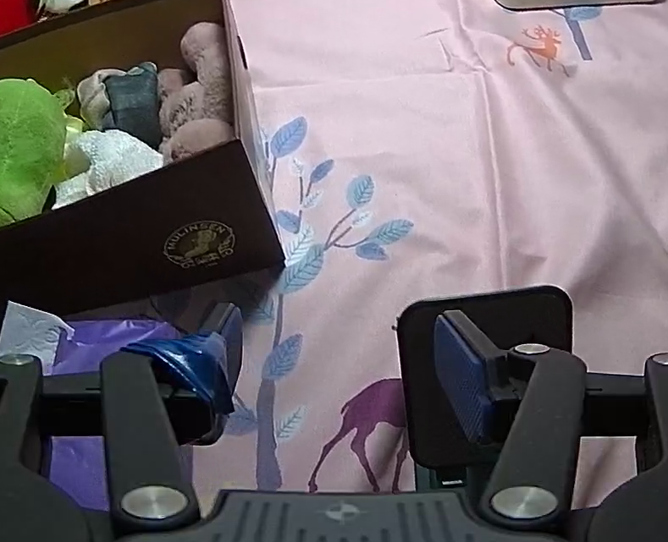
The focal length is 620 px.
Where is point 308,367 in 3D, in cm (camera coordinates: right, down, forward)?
(-1.5, 5.7, 37.0)

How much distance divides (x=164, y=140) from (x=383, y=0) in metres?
0.267

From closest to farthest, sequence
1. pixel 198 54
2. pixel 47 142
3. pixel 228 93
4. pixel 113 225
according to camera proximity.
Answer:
pixel 113 225 → pixel 47 142 → pixel 228 93 → pixel 198 54

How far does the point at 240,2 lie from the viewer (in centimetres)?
61.4

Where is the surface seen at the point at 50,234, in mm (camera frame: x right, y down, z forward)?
(-161, -16, 333)

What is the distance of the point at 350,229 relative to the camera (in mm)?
428

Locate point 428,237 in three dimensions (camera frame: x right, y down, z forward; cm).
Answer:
(6.2, -2.2, 41.0)

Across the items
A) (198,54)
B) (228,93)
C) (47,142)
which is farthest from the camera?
(198,54)

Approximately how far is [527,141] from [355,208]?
13.6 cm

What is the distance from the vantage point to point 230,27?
396 mm

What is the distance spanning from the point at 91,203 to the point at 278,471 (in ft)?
0.585

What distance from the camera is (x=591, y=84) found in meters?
0.472

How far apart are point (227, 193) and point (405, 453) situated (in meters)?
0.175

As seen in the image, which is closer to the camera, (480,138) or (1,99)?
(1,99)

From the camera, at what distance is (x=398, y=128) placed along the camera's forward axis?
0.473 meters

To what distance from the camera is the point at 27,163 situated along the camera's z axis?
361 millimetres

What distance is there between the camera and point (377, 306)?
0.388 m

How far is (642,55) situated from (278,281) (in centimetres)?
36.5

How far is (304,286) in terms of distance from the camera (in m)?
0.409

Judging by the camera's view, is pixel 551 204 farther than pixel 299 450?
Yes

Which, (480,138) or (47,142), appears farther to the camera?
(480,138)

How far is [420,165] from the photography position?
0.447m

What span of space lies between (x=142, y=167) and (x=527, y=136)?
0.903 ft
